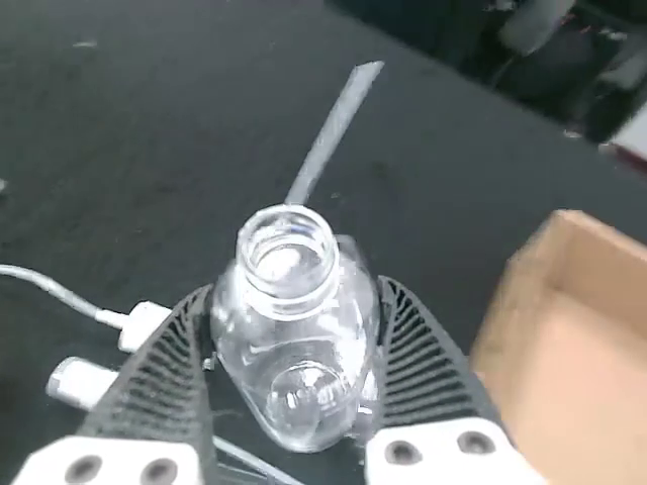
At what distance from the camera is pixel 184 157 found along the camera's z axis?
1.004 feet

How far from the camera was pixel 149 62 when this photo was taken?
0.36 metres

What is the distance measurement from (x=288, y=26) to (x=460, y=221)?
0.830 feet

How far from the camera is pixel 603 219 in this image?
347mm

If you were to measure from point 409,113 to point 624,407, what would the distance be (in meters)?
0.25

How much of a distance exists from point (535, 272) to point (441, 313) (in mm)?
56

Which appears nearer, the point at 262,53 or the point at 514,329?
the point at 514,329

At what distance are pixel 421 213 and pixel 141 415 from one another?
256 mm

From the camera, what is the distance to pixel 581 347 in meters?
0.27

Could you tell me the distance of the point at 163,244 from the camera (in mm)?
264

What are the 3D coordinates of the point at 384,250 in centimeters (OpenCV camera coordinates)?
(4.3, 0.8, 29.2)

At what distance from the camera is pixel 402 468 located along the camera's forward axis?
0.08 metres

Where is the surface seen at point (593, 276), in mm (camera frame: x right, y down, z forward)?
(167, 24, 279)

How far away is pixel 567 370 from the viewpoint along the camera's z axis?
10.36 inches

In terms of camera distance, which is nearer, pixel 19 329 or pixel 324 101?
pixel 19 329

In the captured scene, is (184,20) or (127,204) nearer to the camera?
(127,204)

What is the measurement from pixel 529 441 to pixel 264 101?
284mm

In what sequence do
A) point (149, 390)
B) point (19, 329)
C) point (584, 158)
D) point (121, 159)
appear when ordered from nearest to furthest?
1. point (149, 390)
2. point (19, 329)
3. point (121, 159)
4. point (584, 158)

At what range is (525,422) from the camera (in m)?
0.24

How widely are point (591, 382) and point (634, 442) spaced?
0.04 meters

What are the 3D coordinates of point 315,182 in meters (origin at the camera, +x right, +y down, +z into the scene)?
(-0.001, -0.038, 0.315)

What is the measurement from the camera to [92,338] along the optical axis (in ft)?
0.74

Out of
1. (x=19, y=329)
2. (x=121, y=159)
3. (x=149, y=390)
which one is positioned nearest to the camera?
(x=149, y=390)
